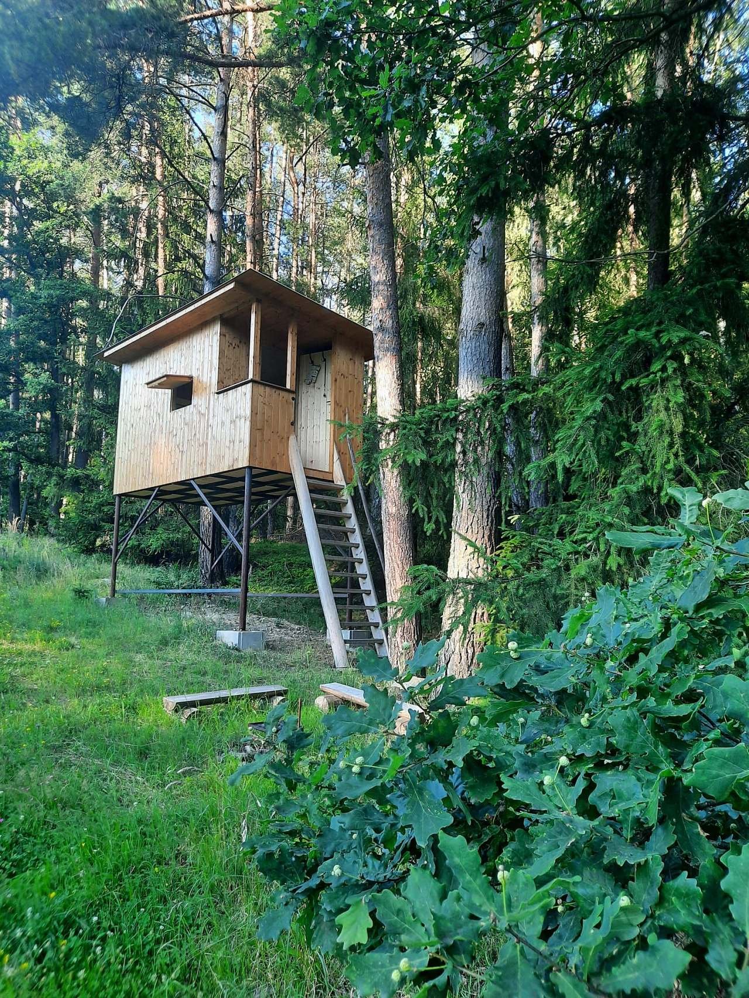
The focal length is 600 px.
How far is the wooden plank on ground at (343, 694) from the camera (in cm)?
497.7
